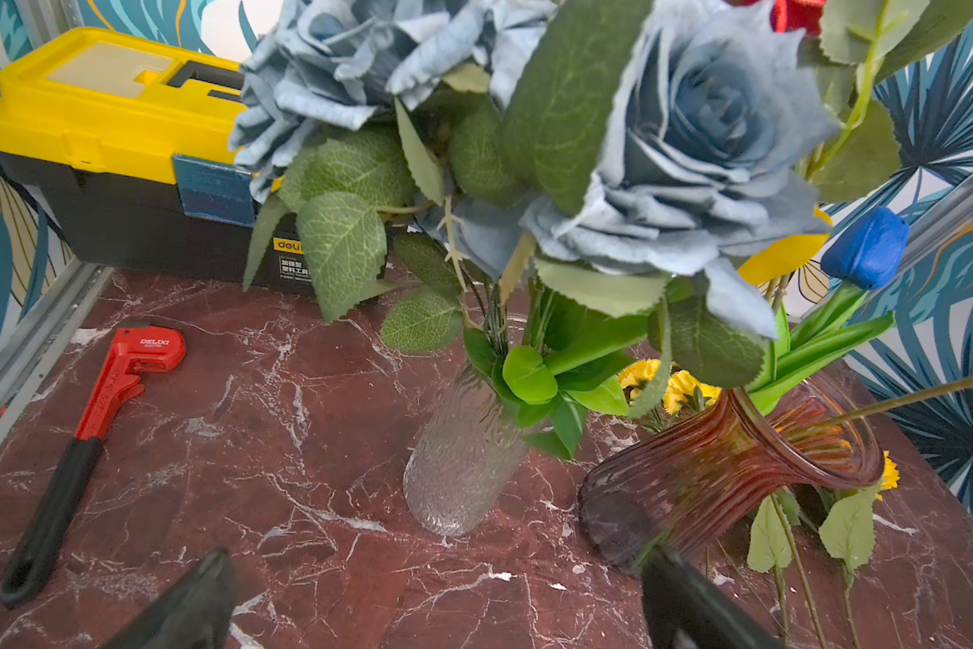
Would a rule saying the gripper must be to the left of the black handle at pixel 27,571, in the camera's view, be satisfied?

No

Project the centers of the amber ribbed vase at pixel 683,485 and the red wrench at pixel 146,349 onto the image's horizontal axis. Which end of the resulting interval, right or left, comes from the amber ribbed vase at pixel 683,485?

Right

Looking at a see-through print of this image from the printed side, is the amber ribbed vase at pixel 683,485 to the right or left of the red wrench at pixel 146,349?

Right

